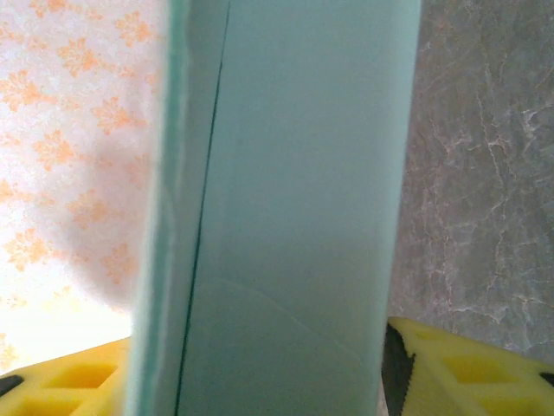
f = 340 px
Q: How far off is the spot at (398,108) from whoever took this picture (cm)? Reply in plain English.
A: The spot at (398,108) sits 7cm from the camera.
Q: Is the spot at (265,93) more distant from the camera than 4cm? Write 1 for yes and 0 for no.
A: 1
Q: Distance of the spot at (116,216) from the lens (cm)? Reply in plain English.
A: The camera is separated from the spot at (116,216) by 50cm.
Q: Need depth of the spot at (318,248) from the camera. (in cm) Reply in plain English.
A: The depth of the spot at (318,248) is 6cm.
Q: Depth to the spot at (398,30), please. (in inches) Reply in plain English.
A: The camera is separated from the spot at (398,30) by 3in.
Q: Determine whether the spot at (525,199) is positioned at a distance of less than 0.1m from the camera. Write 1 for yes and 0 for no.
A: 0
